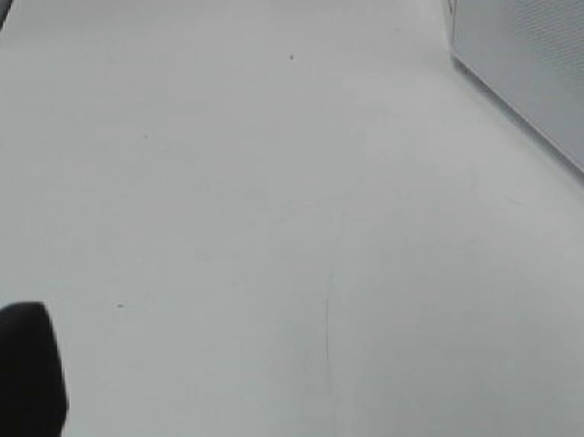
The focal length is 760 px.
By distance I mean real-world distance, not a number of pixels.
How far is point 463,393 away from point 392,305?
0.063 m

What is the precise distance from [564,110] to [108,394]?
297 millimetres

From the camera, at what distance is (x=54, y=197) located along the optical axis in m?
0.494

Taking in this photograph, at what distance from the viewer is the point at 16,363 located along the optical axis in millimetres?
111

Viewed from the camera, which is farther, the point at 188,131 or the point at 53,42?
the point at 53,42

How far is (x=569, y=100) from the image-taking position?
42.6cm

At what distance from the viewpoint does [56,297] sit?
44.5cm

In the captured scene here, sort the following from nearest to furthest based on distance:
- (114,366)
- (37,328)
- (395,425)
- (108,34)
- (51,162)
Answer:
1. (37,328)
2. (395,425)
3. (114,366)
4. (51,162)
5. (108,34)

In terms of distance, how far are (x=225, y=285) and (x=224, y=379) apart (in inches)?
2.29

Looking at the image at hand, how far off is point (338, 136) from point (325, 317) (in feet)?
0.457

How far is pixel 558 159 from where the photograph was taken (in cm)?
46.9

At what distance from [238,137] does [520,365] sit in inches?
9.32

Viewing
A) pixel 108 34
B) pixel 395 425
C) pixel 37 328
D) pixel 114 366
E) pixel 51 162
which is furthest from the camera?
pixel 108 34

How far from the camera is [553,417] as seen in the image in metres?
0.365

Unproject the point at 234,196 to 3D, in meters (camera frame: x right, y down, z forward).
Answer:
(-0.035, -0.014, 0.478)

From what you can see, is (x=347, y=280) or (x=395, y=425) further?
(x=347, y=280)

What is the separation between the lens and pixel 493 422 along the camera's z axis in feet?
1.204

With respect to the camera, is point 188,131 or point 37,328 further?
point 188,131

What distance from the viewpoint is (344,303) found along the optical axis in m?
0.420

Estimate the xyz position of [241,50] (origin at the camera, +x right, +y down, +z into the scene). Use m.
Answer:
(-0.037, -0.125, 0.568)

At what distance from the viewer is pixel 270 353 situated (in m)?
0.406

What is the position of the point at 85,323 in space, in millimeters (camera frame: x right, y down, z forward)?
(-112, 57, 431)

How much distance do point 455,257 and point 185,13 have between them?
0.308m
